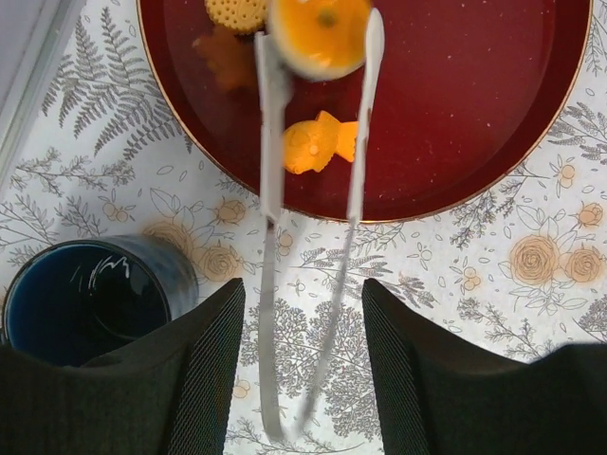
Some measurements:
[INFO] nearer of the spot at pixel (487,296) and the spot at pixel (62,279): the spot at pixel (62,279)
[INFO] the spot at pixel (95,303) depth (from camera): 11 inches
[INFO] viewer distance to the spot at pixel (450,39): 12 inches
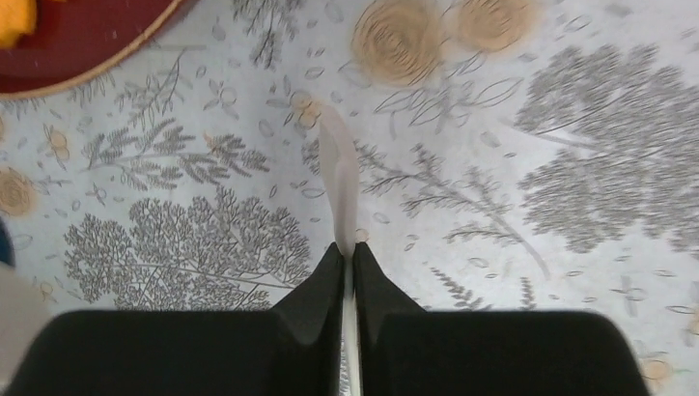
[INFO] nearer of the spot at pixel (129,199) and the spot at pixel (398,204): the spot at pixel (398,204)
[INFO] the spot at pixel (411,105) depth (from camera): 7 inches
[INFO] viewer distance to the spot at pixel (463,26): 7 inches
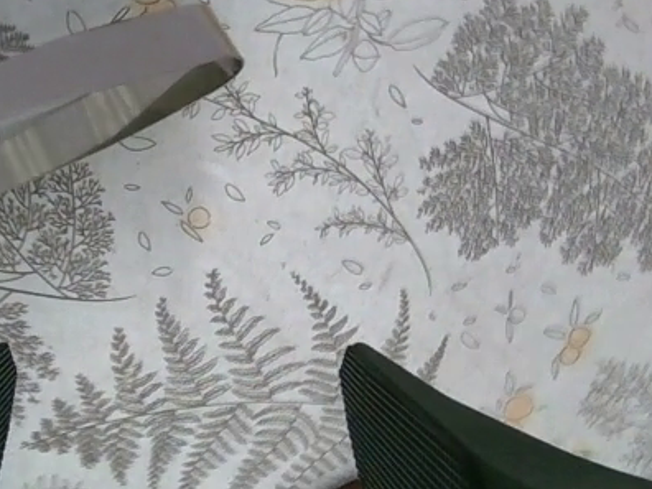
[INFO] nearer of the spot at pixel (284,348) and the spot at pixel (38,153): the spot at pixel (38,153)
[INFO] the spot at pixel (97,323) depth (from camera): 9 inches
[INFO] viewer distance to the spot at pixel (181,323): 9 inches
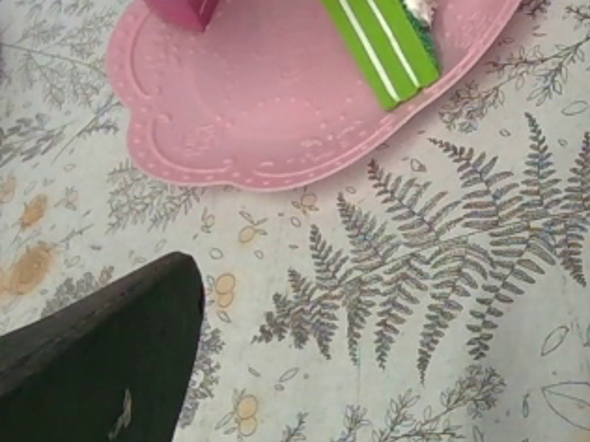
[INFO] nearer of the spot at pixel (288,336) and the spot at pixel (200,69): the spot at pixel (288,336)
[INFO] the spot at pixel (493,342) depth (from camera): 11 inches
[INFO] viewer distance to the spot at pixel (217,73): 17 inches
